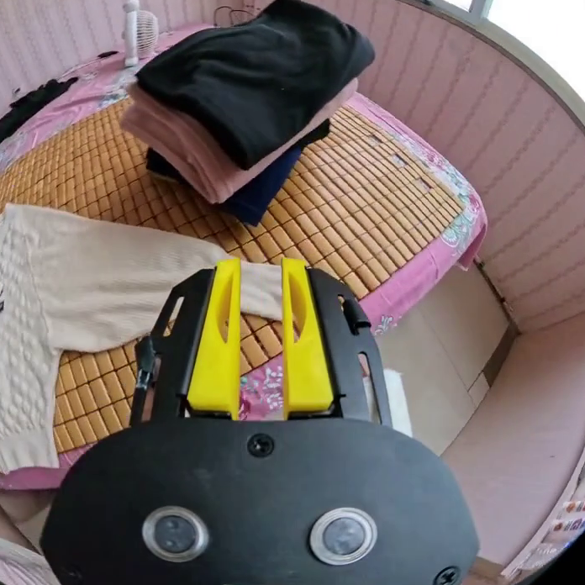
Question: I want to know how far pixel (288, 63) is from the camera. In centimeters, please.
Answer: 20.8 cm

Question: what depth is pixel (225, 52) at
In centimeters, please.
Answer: 18.1 cm

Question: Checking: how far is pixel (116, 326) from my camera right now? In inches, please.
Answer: 10.7 in

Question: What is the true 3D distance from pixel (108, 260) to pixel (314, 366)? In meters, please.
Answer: 0.381 m

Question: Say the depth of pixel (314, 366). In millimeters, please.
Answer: 72 mm

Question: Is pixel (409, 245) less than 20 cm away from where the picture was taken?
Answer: No

